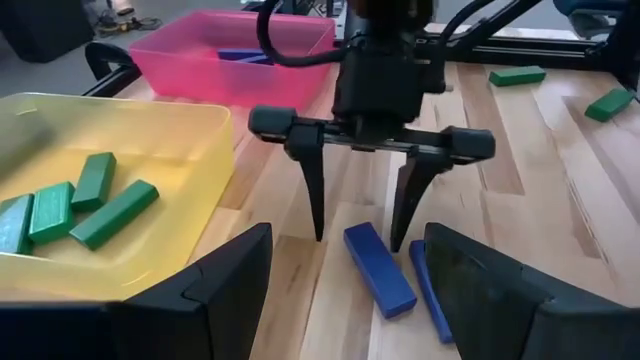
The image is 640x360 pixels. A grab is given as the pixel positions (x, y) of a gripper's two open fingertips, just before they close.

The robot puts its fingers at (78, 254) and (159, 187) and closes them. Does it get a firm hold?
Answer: Yes

